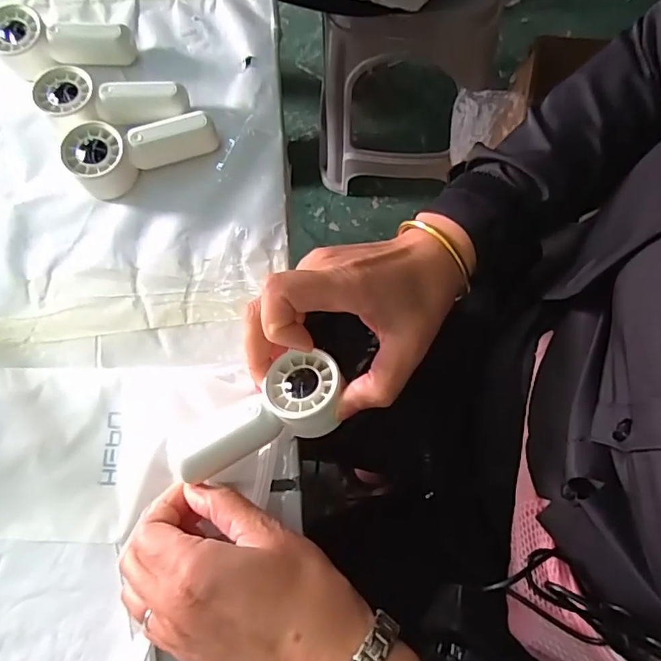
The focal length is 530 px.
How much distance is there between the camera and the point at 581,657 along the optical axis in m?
0.317

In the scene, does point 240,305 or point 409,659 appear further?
point 240,305

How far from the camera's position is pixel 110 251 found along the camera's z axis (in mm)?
390

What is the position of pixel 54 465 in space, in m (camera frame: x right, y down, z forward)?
(-0.182, 0.088, 0.349)

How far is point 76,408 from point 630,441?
32.9 cm

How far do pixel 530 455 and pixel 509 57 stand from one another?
48.50 inches

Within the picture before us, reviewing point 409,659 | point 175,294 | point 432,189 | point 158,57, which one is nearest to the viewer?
point 409,659

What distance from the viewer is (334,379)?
0.310 meters

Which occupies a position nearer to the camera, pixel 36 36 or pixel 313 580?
pixel 313 580

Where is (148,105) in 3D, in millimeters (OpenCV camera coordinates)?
(-137, -170, 394)

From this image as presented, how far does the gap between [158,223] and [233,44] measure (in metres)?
0.169

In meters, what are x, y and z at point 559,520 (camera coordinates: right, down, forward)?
(0.139, 0.115, 0.319)

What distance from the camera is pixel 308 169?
122.8 cm

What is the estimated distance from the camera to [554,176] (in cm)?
32.9

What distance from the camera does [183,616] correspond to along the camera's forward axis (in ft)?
0.831

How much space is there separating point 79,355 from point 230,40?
0.282 metres

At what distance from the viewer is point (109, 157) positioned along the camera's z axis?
14.98 inches

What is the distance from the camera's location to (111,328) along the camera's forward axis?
0.372 m

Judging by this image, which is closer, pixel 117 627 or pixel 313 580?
pixel 313 580

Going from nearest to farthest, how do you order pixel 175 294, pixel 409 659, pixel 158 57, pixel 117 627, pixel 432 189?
pixel 409 659
pixel 117 627
pixel 175 294
pixel 158 57
pixel 432 189

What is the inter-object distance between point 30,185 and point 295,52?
114.3 cm

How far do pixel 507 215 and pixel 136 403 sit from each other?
0.272 meters

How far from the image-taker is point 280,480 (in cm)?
34.0
